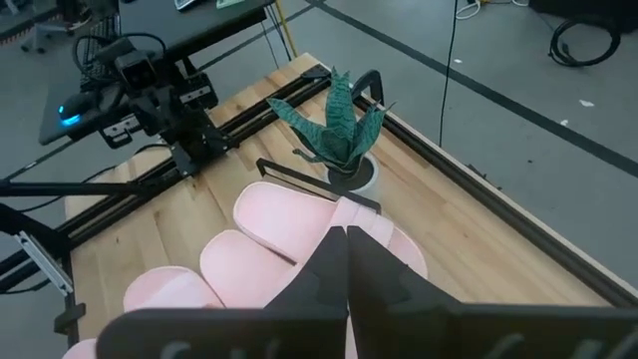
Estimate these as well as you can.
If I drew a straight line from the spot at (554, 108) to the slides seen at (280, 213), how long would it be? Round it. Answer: Estimated: 187 centimetres.
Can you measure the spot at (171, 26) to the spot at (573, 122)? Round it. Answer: They're about 186 centimetres apart.
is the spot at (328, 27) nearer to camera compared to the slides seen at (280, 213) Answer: No.
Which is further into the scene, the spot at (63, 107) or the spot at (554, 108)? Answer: The spot at (554, 108).
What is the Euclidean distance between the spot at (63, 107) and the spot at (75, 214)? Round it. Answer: About 38 centimetres.
